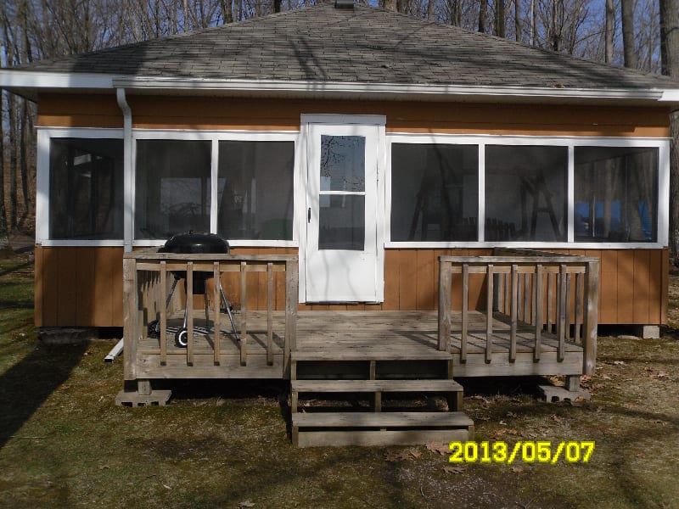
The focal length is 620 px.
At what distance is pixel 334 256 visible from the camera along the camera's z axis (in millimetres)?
7164

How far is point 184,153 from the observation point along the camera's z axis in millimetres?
7109

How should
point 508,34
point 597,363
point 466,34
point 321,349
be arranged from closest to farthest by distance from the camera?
1. point 321,349
2. point 597,363
3. point 466,34
4. point 508,34

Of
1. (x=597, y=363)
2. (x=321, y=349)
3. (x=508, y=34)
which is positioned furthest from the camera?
(x=508, y=34)

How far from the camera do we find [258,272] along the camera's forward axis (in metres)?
7.25

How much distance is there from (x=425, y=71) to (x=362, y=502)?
5289 millimetres

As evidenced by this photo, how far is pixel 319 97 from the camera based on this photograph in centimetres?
700

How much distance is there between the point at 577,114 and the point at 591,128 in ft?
0.77

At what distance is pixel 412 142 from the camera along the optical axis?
725 centimetres

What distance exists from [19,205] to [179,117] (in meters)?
23.5

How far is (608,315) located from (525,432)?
3556 millimetres

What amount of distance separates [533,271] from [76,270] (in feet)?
16.2

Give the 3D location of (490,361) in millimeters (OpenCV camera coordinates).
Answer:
(1220, 870, 5062)

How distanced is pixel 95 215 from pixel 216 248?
96.1 inches

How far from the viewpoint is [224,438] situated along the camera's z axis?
4.42 meters

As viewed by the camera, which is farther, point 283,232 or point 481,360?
point 283,232

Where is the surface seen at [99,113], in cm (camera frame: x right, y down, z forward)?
(-270, -159, 704)

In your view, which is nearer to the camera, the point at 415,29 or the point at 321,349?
the point at 321,349

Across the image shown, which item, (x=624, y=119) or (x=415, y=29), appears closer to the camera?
(x=624, y=119)

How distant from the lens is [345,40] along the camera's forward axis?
28.3 feet

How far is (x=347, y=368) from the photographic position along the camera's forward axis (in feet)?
16.1

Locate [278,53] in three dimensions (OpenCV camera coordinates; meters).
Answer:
(-0.75, -2.49, 7.75)

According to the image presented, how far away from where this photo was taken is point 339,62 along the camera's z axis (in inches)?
296
